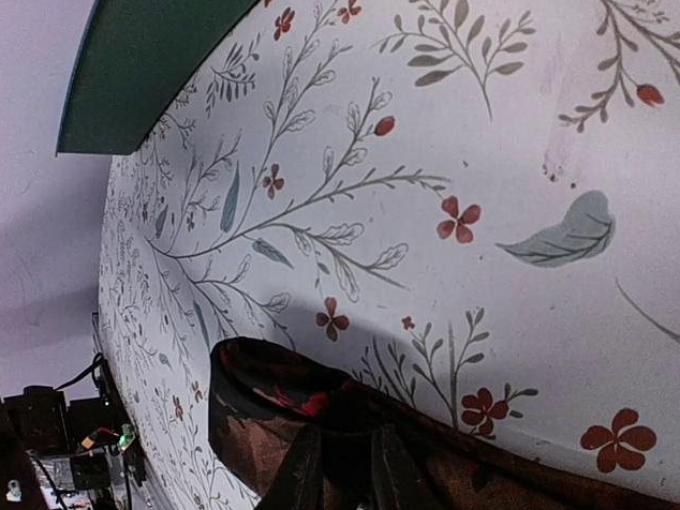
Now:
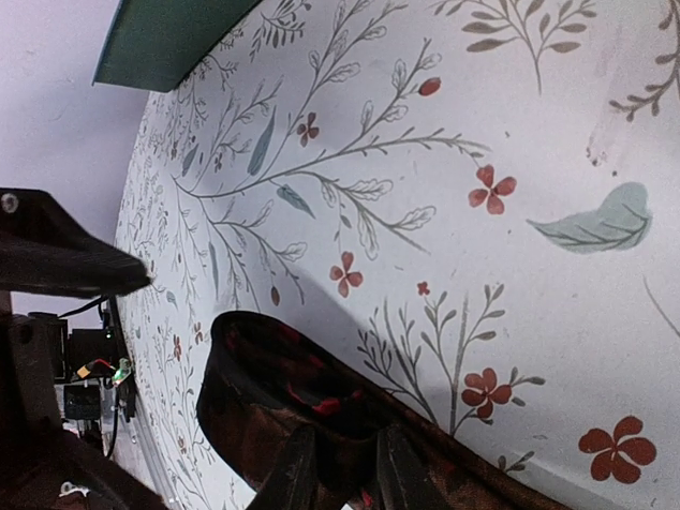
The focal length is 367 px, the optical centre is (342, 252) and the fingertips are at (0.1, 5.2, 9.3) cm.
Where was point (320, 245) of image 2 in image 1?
[302, 294]
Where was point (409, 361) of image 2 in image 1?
[406, 393]
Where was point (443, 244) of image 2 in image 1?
[420, 279]
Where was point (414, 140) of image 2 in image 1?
[377, 181]
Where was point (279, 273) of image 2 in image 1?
[267, 325]
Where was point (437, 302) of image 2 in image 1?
[423, 334]
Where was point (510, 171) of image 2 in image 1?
[473, 199]
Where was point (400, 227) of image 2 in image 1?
[376, 268]
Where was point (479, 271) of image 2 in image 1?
[459, 299]
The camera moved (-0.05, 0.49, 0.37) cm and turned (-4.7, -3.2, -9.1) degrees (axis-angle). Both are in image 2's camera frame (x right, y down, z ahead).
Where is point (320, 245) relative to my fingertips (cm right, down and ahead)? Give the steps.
Same point in image 1: (302, 294)
Lens distortion: small
Without the rotation = (302, 294) rotated by (4.7, 3.2, 9.1) degrees = (319, 259)
Disparity in y = 259 - 245 = 14 px
Pixels from centre = 259 - 252 = 7 px
Depth = (focal length * move down - pixels from centre * move ahead) / disparity = (367 * 0.49 - 7 * 0.37) / 14 = (179.83 - 2.59) / 14 = 177.24 / 14 = 12.7 cm
Right of the camera = (x - centre x) * depth / focal length = (320 - 342) * 12.7 / 367 = -0.8 cm
Down from the camera = (y - centre y) * depth / focal length = (245 - 252) * 12.7 / 367 = -0.2 cm
From the fingertips = (right, down, depth) - fingertips = (-0.8, -0.2, 12.7) - (0.1, 5.2, 9.3) = (-0.9, -5.4, 3.4) cm
If I closed now, would that point be between the fingertips? no
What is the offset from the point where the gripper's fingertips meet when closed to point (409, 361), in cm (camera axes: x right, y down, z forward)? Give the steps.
Same point in image 1: (406, 393)
Lens distortion: small
Without the rotation = (406, 393) rotated by (4.7, 3.2, 9.1) degrees = (405, 370)
Disparity in y = 370 - 361 = 9 px, too small to triangulate
Estimated depth: about 9.8 cm
Right of the camera = (x - centre x) * depth / focal length = (409 - 342) * 9.8 / 367 = 1.8 cm
Down from the camera = (y - centre y) * depth / focal length = (361 - 252) * 9.8 / 367 = 2.9 cm
From the fingertips = (right, down, depth) - fingertips = (1.8, 2.9, 9.8) - (0.1, 5.2, 9.3) = (1.7, -2.3, 0.5) cm
If I closed now, would that point be between the fingertips? maybe
